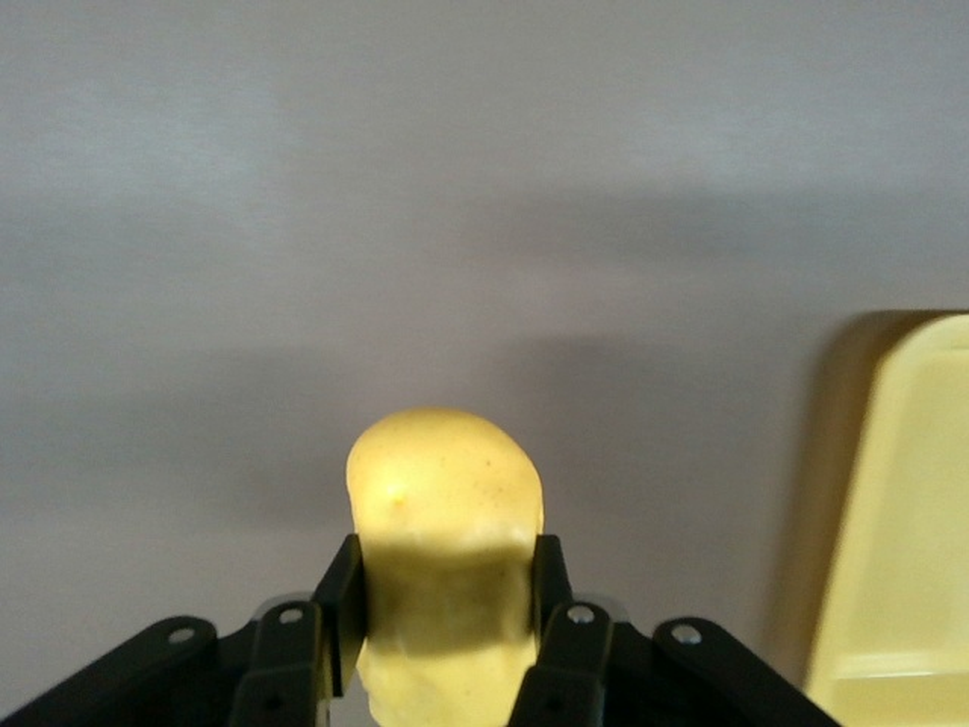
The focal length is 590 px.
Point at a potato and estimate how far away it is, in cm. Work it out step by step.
Pixel: (445, 568)
Endpoints: (364, 566), (534, 570)
Span in pixels = √((534 − 364)² + (570 − 566)²) = 170 px
Physical span ≈ 4.0 cm
Distance from the camera = focal length × physical span ÷ span in pixels = 590 × 4.0 ÷ 170 = 13.9 cm
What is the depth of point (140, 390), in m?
0.269
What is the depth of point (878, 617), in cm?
33.4
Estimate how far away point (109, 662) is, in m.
0.100
